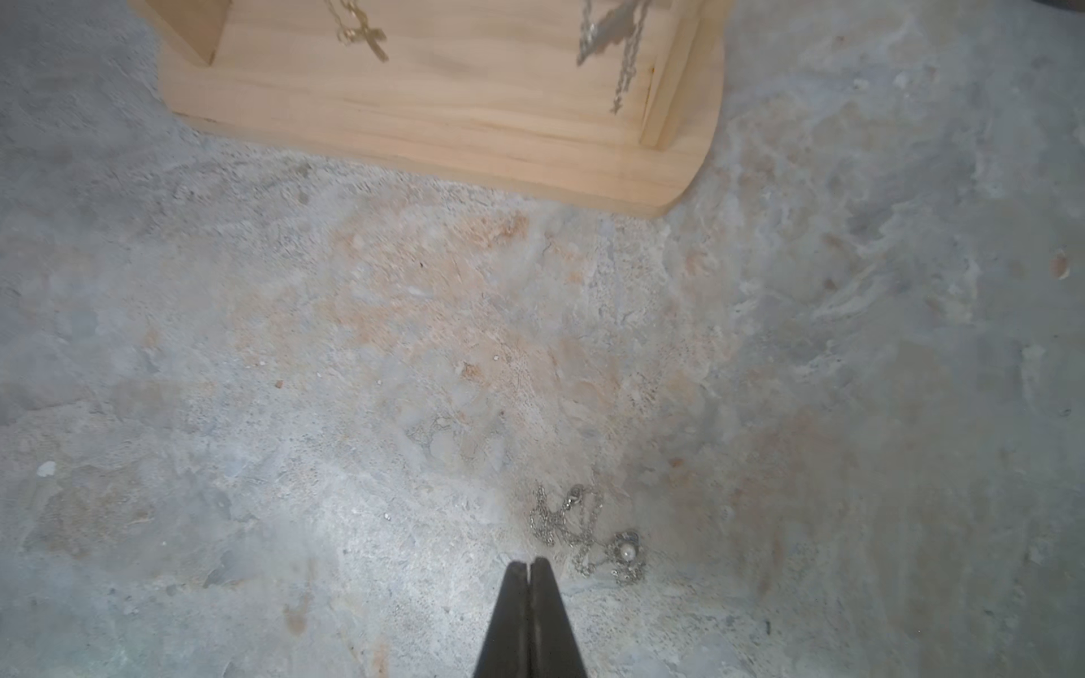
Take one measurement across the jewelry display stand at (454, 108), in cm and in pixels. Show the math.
True span ≈ 25.2 cm
Endpoints: (170, 108), (719, 108)
Apparent span = 719 − 170 = 549 px
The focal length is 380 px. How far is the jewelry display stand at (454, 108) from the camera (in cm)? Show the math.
Depth = focal length × true span ÷ apparent span = 380 × 25.2 ÷ 549 = 17.4 cm
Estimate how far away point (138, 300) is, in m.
0.18
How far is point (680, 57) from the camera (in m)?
0.12
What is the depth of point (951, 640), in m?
0.15
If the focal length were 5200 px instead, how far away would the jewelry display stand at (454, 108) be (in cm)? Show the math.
Depth = focal length × true span ÷ apparent span = 5200 × 25.2 ÷ 549 = 238.7 cm
